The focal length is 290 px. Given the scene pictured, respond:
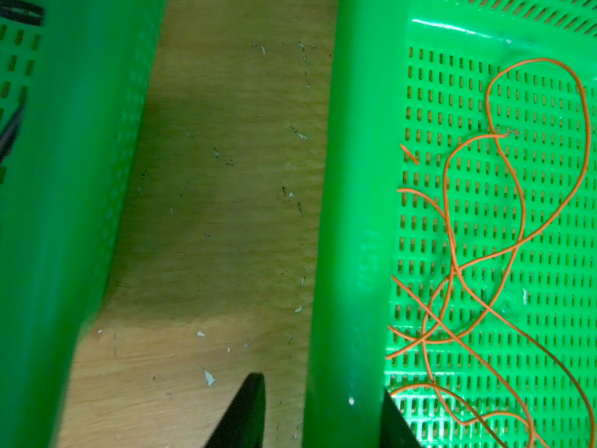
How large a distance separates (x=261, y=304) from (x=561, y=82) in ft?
0.736

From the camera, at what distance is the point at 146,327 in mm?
143

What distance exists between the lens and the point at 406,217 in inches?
6.16

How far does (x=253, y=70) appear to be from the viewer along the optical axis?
0.510 feet

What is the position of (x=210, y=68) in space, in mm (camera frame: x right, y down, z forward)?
(-45, -75, 152)

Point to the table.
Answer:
[218, 187]

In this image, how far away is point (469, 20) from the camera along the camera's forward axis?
0.164m

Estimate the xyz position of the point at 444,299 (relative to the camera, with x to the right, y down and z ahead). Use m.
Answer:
(0.081, 0.039, 0.157)

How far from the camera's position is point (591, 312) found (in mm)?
168

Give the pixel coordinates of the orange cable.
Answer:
(508, 240)

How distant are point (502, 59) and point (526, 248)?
108 millimetres

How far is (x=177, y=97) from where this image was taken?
149 millimetres

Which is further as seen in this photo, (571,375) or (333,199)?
(571,375)

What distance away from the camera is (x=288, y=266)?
0.505ft

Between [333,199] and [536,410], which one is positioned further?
[536,410]

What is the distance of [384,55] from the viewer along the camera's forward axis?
0.219 ft

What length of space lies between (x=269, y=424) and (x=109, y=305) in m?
0.097

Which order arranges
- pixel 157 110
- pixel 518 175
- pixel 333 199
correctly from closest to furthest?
pixel 333 199 < pixel 157 110 < pixel 518 175

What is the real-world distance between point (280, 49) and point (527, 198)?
0.541 ft
